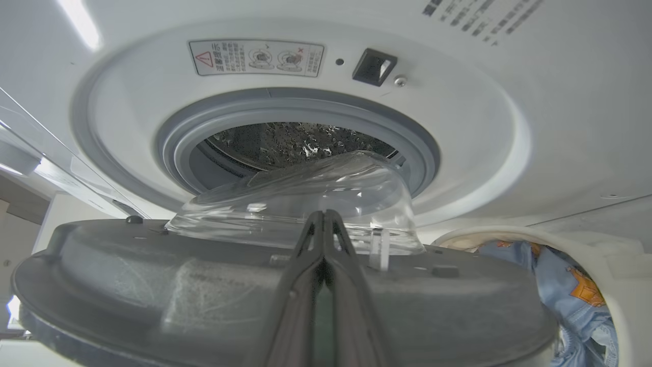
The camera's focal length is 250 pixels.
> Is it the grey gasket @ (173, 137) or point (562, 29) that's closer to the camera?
point (562, 29)
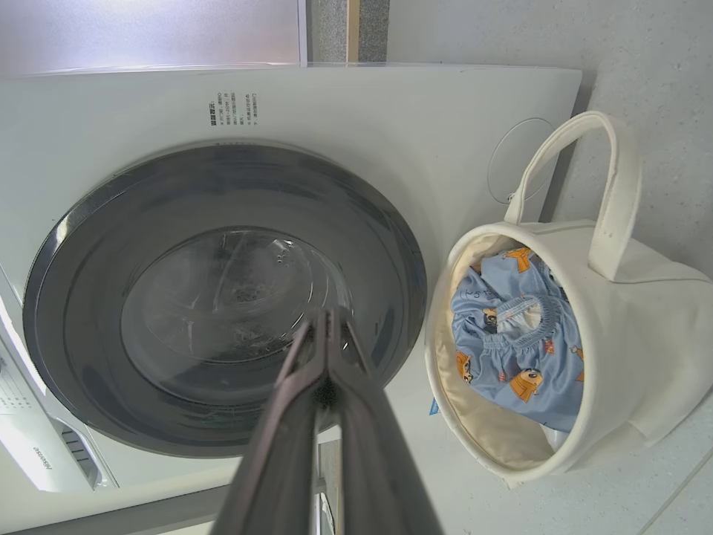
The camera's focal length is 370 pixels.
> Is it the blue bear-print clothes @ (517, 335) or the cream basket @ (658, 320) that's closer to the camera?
the cream basket
